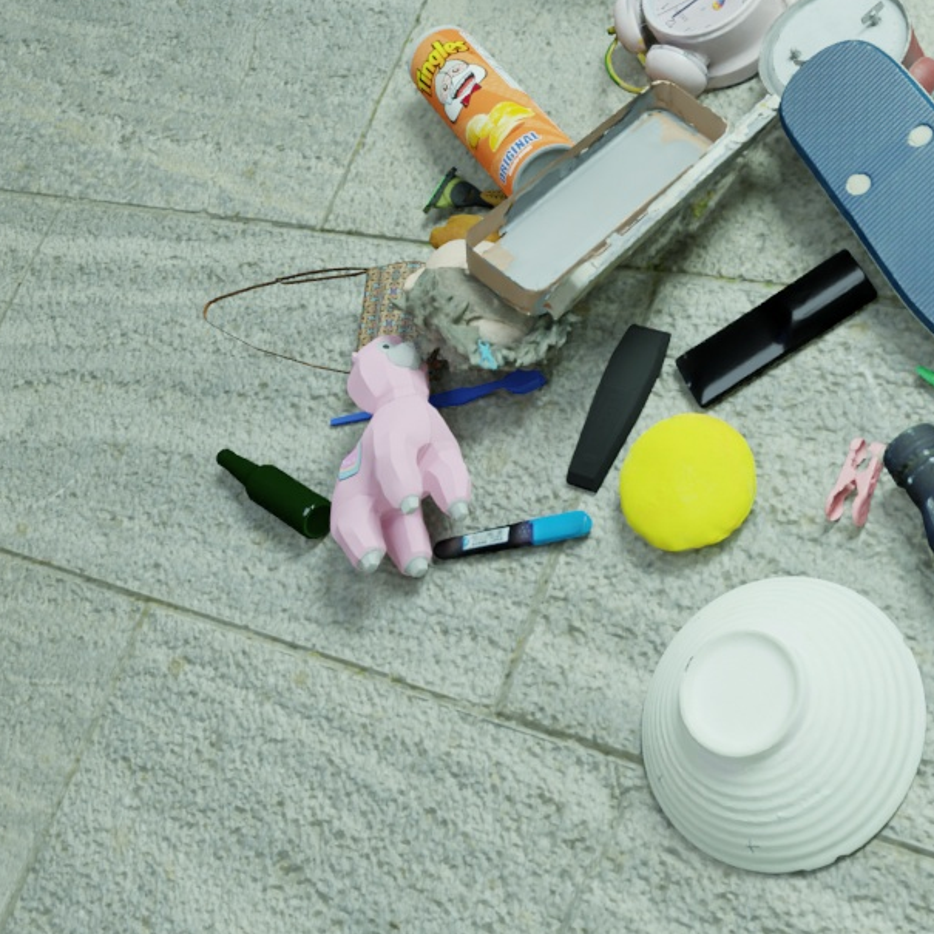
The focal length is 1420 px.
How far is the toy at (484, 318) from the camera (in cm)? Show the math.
Edges: (411, 274), (545, 363)
Actual span across the view: about 11.6 cm
Apparent span = sqrt((545 - 411)^2 + (363 - 274)^2) = 161 px
Depth = focal length * actual span / apparent span = 1420 * 11.6 / 161 = 102.3 cm
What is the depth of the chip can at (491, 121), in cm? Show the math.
Edges: (420, 37), (539, 170)
Actual span across the view: about 13.8 cm
Apparent span = sqrt((539 - 420)^2 + (170 - 37)^2) = 178 px
Depth = focal length * actual span / apparent span = 1420 * 13.8 / 178 = 110.1 cm
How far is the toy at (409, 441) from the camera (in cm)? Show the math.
Edges: (397, 336), (362, 571)
Actual span across the view: about 16.7 cm
Apparent span = sqrt((397 - 362)^2 + (571 - 336)^2) = 238 px
Depth = focal length * actual span / apparent span = 1420 * 16.7 / 238 = 99.6 cm
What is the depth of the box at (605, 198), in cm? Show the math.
Edges: (511, 307), (776, 96)
Actual span across the view: about 23.1 cm
Apparent span = sqrt((776 - 511)^2 + (307 - 96)^2) = 339 px
Depth = focal length * actual span / apparent span = 1420 * 23.1 / 339 = 96.8 cm
